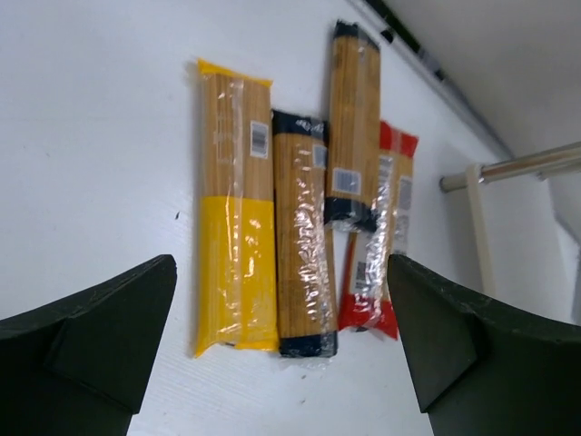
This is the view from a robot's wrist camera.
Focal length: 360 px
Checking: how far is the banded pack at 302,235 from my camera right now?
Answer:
39.8 centimeters
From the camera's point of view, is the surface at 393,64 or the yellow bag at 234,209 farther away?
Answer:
the surface at 393,64
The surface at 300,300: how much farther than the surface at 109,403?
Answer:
28.8 centimeters
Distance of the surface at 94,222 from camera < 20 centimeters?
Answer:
nope
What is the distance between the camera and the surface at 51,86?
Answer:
31.6 centimeters
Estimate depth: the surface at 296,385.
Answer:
40.0 centimeters
